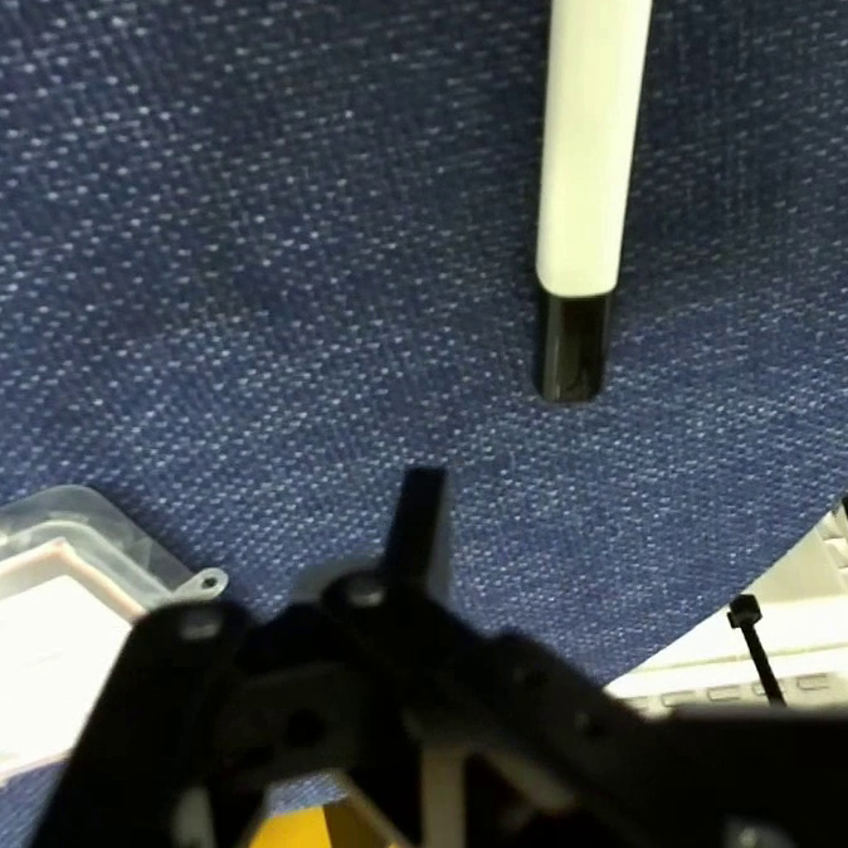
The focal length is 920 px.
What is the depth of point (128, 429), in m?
0.24
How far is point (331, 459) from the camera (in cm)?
26.1
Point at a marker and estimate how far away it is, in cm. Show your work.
Location: (594, 132)
Edges: (541, 167), (630, 174)
Apparent span = √((630 - 541)² + (174 - 167)²) = 89 px
True span ≈ 1.9 cm
Distance from the camera = focal length · true span / apparent span = 920 · 1.9 / 89 = 19.6 cm
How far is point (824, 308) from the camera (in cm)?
25.5
